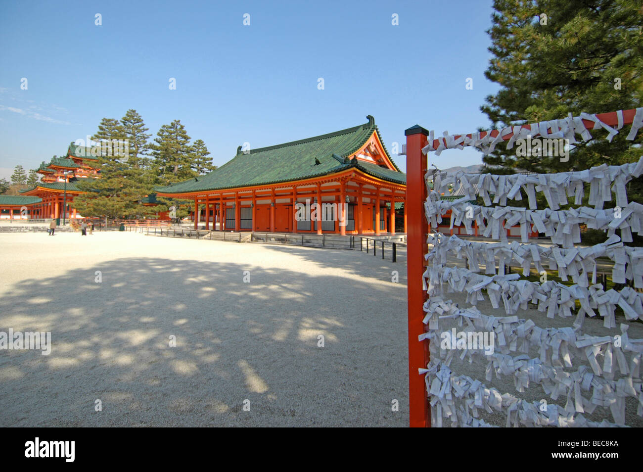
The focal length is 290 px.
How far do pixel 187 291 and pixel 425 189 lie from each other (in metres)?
5.72

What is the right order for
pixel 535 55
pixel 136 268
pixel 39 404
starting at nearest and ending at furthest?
pixel 39 404 → pixel 535 55 → pixel 136 268

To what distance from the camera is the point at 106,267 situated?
8656 millimetres

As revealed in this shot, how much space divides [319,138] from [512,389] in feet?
77.6

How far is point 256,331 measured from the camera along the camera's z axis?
13.3ft

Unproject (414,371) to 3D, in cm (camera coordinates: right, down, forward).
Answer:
(55, 81, 175)

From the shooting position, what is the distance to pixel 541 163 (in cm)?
691

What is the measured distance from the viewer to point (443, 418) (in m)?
1.92

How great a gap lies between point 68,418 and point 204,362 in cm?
114

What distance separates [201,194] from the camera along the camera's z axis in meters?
25.0

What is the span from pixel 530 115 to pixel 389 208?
21372mm

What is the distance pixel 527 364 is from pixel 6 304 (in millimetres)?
7346

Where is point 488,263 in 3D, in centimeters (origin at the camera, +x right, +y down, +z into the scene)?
(89, 15, 155)

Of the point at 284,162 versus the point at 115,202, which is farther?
the point at 115,202

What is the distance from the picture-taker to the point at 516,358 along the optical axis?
1.55 metres

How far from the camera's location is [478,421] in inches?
63.5

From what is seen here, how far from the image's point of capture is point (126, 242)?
17.6 meters

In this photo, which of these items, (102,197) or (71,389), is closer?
(71,389)

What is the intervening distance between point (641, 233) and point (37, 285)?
9.15 meters

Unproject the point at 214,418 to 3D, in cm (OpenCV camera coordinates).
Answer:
(-84, 142, 229)

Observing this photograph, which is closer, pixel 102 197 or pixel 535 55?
pixel 535 55

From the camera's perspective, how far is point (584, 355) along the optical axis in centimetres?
135

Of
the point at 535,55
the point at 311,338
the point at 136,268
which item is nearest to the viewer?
the point at 311,338
